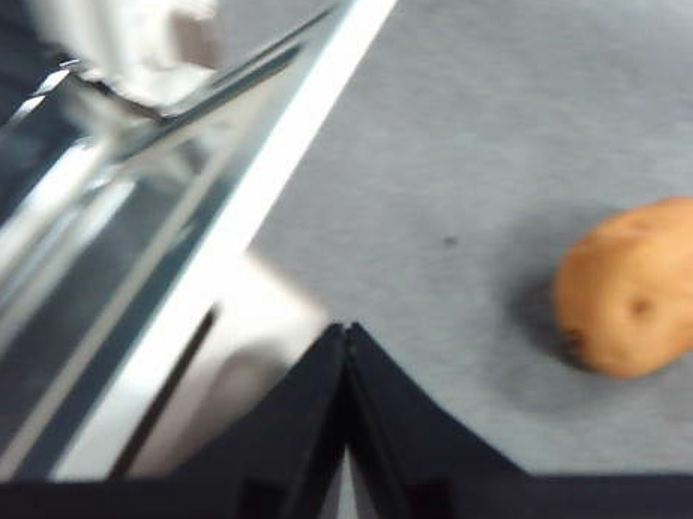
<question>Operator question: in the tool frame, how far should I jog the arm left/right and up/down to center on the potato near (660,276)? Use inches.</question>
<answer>Right: 4.7 inches / down: 1.7 inches</answer>
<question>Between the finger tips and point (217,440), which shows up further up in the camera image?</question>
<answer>The finger tips</answer>
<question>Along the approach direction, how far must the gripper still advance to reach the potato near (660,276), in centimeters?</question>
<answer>12.9 centimeters</answer>
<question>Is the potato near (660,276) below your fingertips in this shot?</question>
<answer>No</answer>
